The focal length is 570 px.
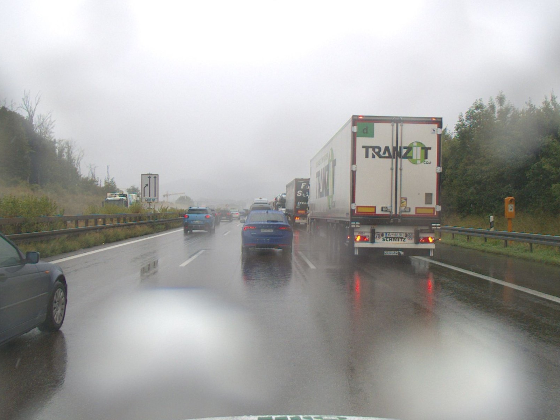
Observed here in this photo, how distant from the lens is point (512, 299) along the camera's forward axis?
931 inches

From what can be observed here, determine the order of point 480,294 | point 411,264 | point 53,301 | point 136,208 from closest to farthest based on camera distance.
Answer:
point 53,301, point 480,294, point 136,208, point 411,264

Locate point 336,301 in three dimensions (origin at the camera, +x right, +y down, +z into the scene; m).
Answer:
(1.60, 2.46, 15.98)

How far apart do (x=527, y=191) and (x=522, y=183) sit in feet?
4.70

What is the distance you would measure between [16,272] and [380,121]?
12.0 metres

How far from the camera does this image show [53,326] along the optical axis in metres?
6.74

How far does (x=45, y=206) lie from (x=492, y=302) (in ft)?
47.3

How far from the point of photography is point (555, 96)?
2824cm

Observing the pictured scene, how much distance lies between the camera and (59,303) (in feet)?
22.4

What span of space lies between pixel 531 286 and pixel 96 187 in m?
34.3

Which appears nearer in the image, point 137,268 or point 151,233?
point 151,233

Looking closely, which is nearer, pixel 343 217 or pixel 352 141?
pixel 352 141

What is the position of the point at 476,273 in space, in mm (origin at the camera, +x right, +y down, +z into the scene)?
(4865, 1491, 14089)

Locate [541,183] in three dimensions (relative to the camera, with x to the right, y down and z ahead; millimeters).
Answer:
(12796, -1248, 27753)

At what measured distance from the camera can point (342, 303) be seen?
52.0 ft

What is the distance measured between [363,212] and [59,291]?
10486 millimetres

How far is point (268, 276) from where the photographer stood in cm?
1844

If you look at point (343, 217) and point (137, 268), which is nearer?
point (343, 217)

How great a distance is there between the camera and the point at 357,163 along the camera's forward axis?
1600 cm

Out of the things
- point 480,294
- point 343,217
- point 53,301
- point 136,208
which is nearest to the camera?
point 53,301

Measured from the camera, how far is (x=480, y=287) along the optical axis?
15.6m

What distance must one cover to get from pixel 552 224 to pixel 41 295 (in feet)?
81.0

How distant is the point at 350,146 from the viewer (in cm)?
1593
